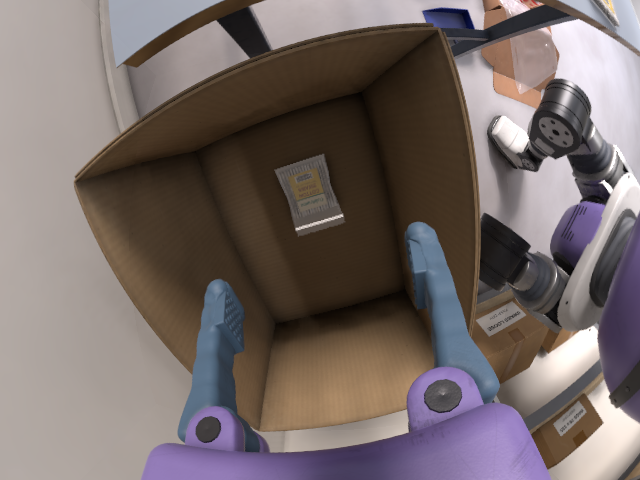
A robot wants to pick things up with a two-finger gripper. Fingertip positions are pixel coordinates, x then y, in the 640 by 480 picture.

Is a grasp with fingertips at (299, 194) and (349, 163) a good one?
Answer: No

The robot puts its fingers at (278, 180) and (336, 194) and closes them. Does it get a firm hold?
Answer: No

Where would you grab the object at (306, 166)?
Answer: [[280, 196], [335, 178]]

